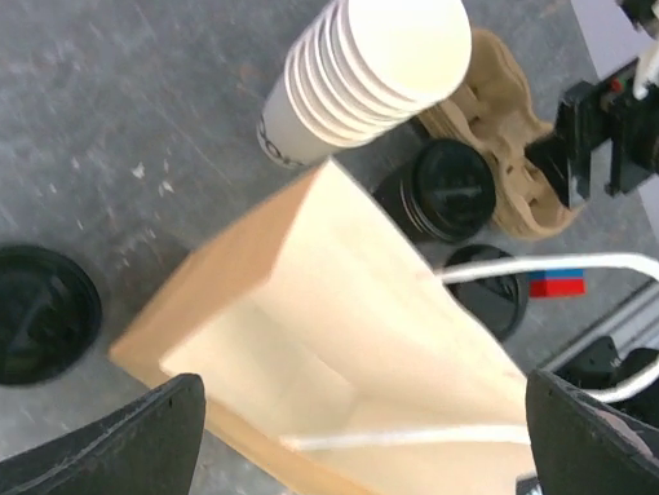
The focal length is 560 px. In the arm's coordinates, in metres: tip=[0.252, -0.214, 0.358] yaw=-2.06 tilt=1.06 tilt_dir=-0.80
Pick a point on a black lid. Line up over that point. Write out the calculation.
Black lid: pixel (20, 309)
Going straight down, the gripper lands at: (162, 373)
Gap right in the picture ≈ -0.100 m
Gap up in the picture ≈ 0.044 m
Picture right, in the arm's axes = (cos(yaw), sin(yaw)) = (cos(-2.06), sin(-2.06)) = (-0.470, -0.883)
Picture up, in the arm's axes = (-sin(yaw), cos(yaw)) = (0.883, -0.470)
Move = gap right × picture right + gap up × picture up = -0.100 × (-0.470, -0.883) + 0.044 × (0.883, -0.470) = (0.086, 0.068) m
New position = tip + move = (0.252, -0.214) + (0.086, 0.068) = (0.338, -0.146) m
Distance to move = √(0.086² + 0.068²) = 0.110 m
Lined up to begin with (within 0.02 m)? 0.110 ≥ 0.02, so no
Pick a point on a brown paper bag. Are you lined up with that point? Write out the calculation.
Brown paper bag: pixel (305, 310)
Going straight down, the gripper lands at: (162, 373)
Gap right in the picture ≈ 0.017 m
Gap up in the picture ≈ 0.027 m
Picture right, in the arm's axes = (cos(yaw), sin(yaw)) = (cos(-2.06), sin(-2.06)) = (-0.470, -0.883)
Picture up, in the arm's axes = (-sin(yaw), cos(yaw)) = (0.883, -0.470)
Move = gap right × picture right + gap up × picture up = 0.017 × (-0.470, -0.883) + 0.027 × (0.883, -0.470) = (0.016, -0.028) m
New position = tip + move = (0.252, -0.214) + (0.016, -0.028) = (0.268, -0.242) m
Distance to move = √(0.016² + (-0.028)²) = 0.032 m
Lined up (within 0.02 m)? 0.032 ≥ 0.02, so no
